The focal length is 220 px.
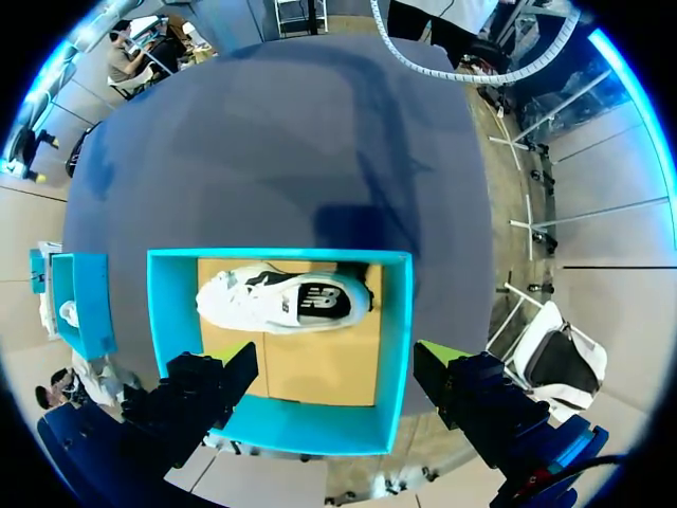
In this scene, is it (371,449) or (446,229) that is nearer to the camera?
(371,449)

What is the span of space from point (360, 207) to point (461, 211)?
20.3cm

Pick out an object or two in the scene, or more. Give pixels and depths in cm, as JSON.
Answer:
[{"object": "white shoe", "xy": [282, 302], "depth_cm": 27.6}]

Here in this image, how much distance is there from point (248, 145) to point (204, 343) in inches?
16.48

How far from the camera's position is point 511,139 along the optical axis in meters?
1.14

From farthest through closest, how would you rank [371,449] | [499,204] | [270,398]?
1. [499,204]
2. [270,398]
3. [371,449]

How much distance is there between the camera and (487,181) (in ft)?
1.25

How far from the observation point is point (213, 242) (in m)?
0.39

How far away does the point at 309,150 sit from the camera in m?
0.39

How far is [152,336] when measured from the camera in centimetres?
24.9

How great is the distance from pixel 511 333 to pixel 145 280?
1.86 metres

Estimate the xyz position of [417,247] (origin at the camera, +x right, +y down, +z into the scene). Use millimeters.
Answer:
(144, -21, 382)

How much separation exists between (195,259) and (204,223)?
75 millimetres

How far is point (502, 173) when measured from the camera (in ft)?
3.77

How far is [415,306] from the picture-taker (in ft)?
1.25

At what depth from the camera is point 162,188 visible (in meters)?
0.40

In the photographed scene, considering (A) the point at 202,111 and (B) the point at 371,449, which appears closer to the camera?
(B) the point at 371,449

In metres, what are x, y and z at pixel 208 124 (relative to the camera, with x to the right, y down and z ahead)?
(-0.305, -0.322, 0.399)
